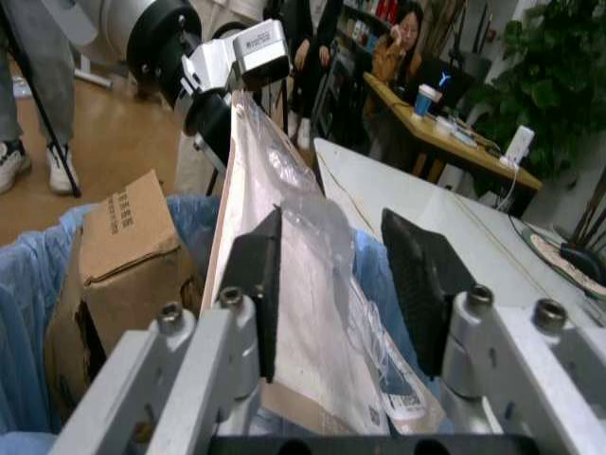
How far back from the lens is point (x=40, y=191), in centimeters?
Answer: 144 centimeters
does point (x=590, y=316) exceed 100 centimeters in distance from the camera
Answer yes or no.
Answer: No
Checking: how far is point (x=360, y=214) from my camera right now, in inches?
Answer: 21 inches
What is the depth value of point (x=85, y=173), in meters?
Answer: 1.67 meters
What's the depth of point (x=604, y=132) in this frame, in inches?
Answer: 92 inches
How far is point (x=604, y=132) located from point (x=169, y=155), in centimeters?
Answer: 324 centimeters
